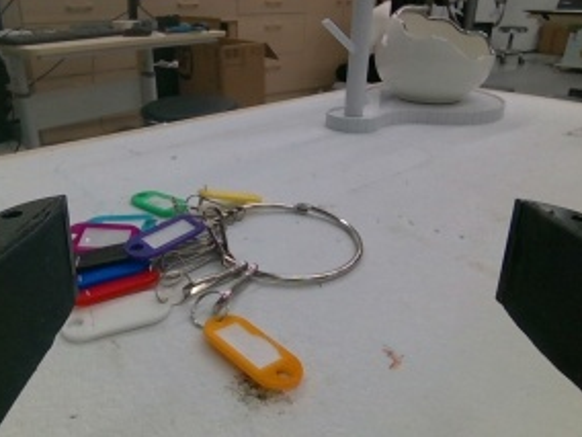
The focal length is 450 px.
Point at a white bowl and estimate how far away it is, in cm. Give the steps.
Position in the image: (433, 56)
Edges: (382, 41), (480, 82)
Size in the image = sqrt((480 - 382)^2 + (82 - 41)^2) = 106 px
Actual size ≈ 11.9 cm
Distance = focal length * actual size / size in the image = 450 * 11.9 / 106 = 50.5 cm
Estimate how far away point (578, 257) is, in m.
0.073
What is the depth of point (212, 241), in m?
0.256
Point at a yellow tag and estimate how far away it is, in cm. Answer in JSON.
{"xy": [242, 343], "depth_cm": 18.5}
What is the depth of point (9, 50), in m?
1.457
